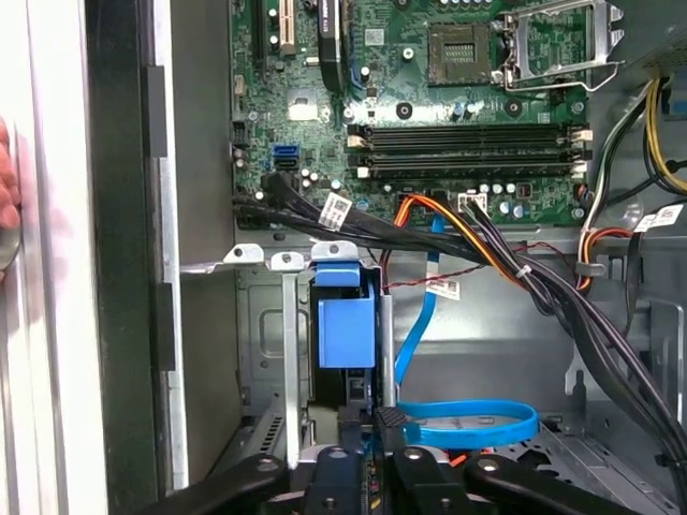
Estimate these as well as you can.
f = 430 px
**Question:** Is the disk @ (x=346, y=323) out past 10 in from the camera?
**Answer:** No

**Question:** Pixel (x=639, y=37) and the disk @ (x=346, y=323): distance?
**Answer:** roughly 9.8 in

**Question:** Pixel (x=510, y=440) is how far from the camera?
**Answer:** Depth: 6.5 in.

